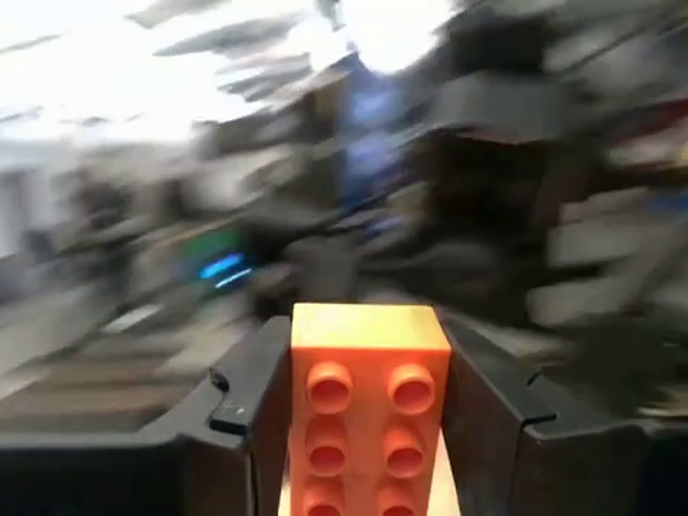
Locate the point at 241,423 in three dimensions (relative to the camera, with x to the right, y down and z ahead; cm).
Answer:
(-1.3, 2.1, 5.9)

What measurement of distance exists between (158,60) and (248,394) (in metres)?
4.248

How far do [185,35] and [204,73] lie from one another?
0.357 meters

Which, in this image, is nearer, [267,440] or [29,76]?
[267,440]

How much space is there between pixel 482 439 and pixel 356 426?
2.5cm

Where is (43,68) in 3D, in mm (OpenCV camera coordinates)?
(-2331, -1474, 3448)

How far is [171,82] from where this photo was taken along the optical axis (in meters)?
3.708

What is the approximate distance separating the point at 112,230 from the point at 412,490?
3905mm

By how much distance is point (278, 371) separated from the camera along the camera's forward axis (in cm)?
7.6

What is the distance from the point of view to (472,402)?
8.0 cm

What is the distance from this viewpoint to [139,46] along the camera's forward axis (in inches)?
144.32

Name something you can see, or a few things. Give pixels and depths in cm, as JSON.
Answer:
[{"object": "orange block", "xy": [367, 409], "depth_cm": 8.9}]

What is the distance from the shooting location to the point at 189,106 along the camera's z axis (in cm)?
372.4

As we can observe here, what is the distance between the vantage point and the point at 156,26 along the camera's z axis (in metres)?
3.695

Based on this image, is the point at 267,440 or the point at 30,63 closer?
the point at 267,440

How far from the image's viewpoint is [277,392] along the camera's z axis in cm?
7.5

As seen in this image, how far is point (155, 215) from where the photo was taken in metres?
3.555
